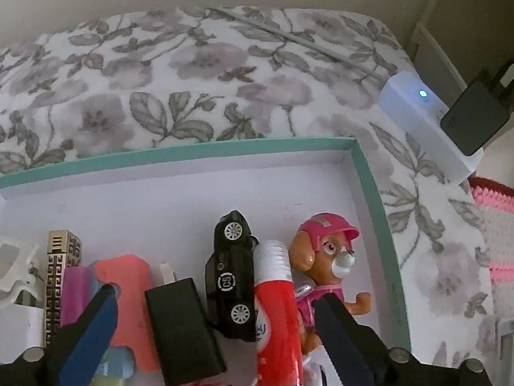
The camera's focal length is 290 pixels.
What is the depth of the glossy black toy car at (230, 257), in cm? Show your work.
True span ≈ 6.9 cm
Endpoints: (229, 338), (232, 211)
Span in the image = √((232 - 229)² + (338 - 211)²) = 127 px
Distance = focal length × true span / span in the image = 290 × 6.9 / 127 = 15.8 cm
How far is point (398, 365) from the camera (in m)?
0.060
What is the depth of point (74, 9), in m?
0.323
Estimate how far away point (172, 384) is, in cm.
12.1
